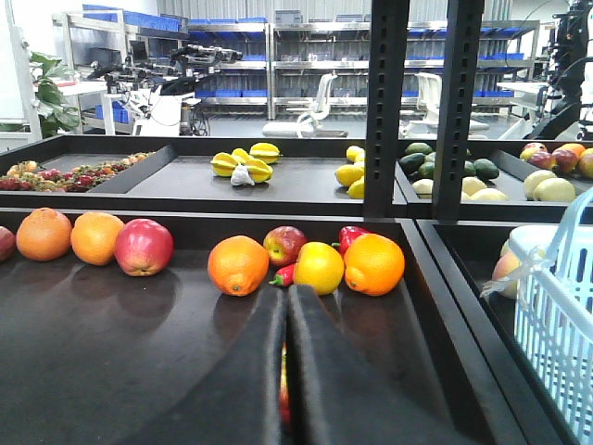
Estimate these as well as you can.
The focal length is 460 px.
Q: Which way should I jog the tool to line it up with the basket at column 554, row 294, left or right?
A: right
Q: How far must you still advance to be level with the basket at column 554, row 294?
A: 26.7 centimeters
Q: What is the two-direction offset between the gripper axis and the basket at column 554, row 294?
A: right: 25.7 centimeters and down: 16.8 centimeters
